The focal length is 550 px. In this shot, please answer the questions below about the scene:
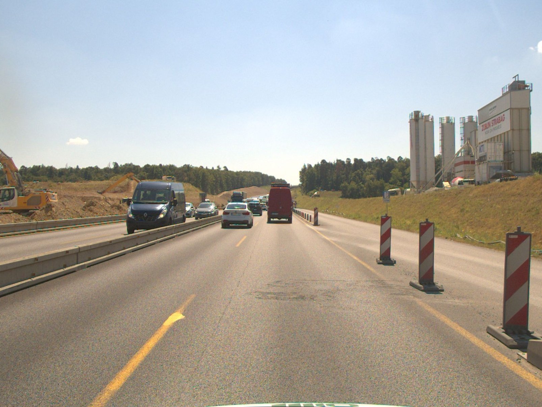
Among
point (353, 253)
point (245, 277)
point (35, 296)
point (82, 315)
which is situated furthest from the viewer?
point (353, 253)

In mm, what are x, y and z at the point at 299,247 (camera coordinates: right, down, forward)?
(983, 1461, 18887)

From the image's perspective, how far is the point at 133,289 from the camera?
9857 mm

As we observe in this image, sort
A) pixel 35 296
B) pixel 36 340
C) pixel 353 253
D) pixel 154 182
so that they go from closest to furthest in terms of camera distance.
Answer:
pixel 36 340 → pixel 35 296 → pixel 353 253 → pixel 154 182

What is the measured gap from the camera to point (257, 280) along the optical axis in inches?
424

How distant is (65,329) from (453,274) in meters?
8.70

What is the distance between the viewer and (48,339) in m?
6.24

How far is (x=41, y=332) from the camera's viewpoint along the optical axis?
21.4ft

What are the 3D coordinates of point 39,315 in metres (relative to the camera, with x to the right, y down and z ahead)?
(-3.10, 1.42, 7.43)

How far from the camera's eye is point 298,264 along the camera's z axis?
1378cm

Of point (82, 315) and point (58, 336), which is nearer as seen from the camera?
point (58, 336)

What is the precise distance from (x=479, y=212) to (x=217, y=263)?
24882mm

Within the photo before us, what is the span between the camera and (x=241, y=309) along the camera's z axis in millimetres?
7942

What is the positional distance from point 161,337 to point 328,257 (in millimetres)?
9866

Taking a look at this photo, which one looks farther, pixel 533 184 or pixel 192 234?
pixel 533 184

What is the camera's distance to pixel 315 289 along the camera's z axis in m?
9.93

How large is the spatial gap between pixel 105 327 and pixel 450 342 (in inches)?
162

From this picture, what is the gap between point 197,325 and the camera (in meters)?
6.92

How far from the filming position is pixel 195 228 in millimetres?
29901

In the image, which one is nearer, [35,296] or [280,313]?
[280,313]

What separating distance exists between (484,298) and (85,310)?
21.0 feet

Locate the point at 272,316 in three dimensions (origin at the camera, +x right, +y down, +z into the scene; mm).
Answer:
(22, 1464, 7427)

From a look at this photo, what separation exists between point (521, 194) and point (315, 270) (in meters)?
24.4
